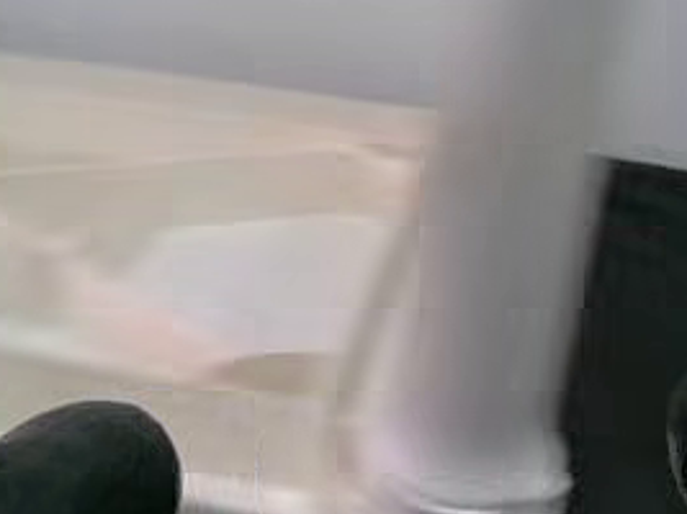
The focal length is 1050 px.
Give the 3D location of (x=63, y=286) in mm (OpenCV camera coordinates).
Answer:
(-85, 9, 315)

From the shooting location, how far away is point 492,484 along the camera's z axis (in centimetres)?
19.2

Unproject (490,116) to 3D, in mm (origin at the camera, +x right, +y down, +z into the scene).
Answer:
(24, -23, 175)

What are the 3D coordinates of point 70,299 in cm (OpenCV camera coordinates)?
(-8.1, 1.3, 30.7)

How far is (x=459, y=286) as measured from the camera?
0.615 ft

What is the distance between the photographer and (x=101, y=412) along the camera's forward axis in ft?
0.31

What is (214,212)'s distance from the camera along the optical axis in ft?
1.32

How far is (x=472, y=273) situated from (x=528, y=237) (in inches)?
0.49

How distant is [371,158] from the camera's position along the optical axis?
445mm

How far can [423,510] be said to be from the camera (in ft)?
0.63

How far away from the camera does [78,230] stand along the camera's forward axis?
0.37 metres

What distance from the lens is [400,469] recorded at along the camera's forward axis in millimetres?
197

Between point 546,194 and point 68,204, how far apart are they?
24.5cm

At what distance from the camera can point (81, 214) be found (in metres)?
0.38

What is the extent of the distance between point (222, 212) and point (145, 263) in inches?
2.53
